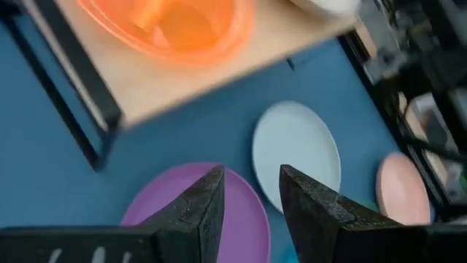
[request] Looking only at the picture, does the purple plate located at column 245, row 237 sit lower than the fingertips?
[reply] yep
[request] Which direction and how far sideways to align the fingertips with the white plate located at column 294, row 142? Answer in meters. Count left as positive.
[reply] -0.089
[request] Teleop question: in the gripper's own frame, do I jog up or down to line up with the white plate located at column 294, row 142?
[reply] down
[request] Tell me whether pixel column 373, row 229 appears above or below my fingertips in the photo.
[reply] below
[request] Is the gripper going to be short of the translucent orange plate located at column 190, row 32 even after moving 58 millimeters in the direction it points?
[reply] yep
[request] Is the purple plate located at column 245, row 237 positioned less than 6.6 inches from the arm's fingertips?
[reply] nope
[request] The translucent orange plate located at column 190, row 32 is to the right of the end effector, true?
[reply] nope
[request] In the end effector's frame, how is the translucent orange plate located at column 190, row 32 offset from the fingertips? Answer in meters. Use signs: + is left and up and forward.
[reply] 0.045, 0.067, 0.103
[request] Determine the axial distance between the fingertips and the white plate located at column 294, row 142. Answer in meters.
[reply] 0.278
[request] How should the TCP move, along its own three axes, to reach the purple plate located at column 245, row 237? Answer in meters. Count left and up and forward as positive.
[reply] -0.003, -0.181, 0.151
